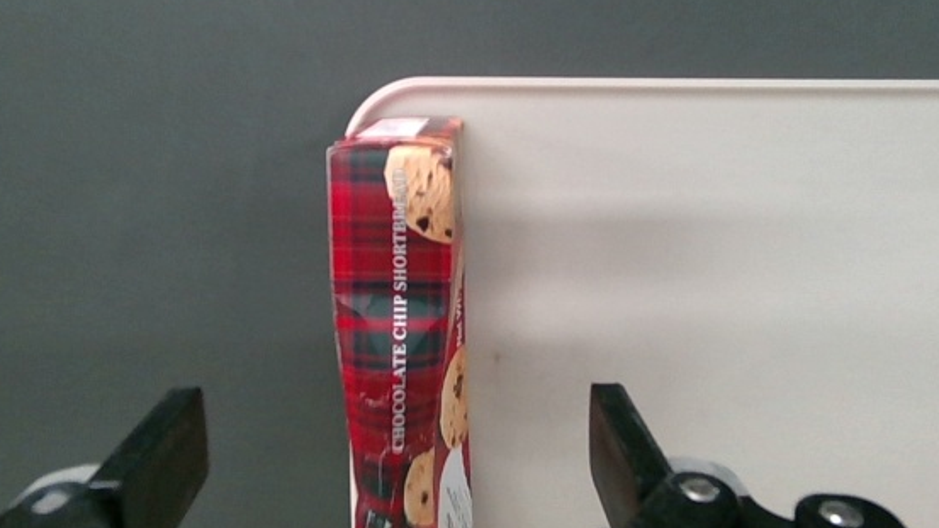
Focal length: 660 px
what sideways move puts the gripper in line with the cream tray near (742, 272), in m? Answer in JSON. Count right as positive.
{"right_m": 0.140}
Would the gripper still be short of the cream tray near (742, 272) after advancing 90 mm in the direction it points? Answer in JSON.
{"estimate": true}
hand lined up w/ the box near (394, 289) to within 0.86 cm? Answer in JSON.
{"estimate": false}
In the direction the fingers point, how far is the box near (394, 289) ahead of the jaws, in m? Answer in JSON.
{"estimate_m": 0.019}
